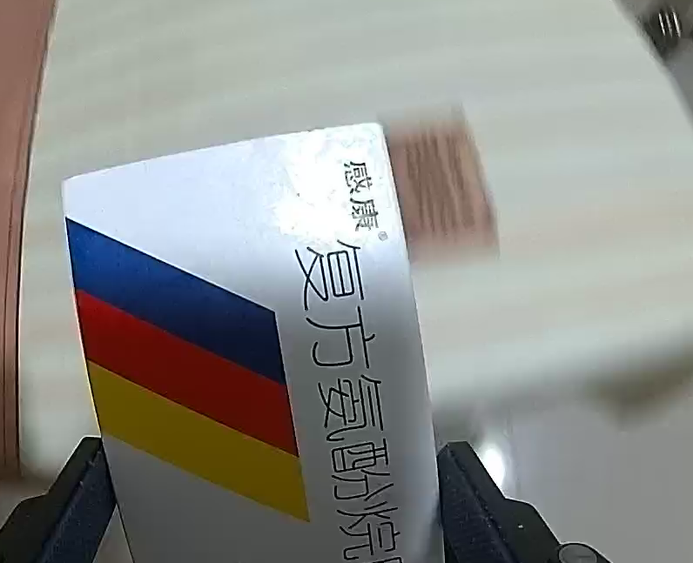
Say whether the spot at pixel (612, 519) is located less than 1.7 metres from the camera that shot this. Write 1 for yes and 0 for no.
1

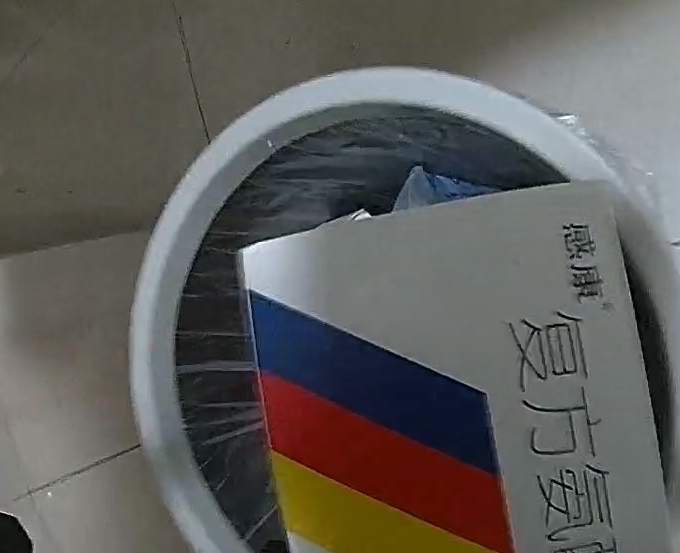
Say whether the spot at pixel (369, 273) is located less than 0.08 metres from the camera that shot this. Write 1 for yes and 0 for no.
0

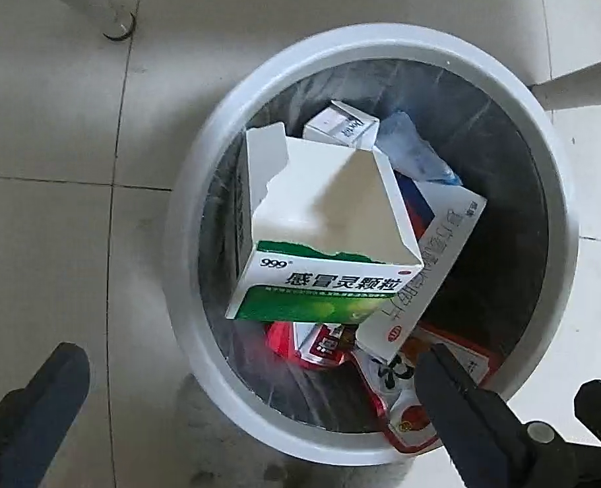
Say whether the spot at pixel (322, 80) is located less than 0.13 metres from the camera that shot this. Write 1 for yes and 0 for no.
0

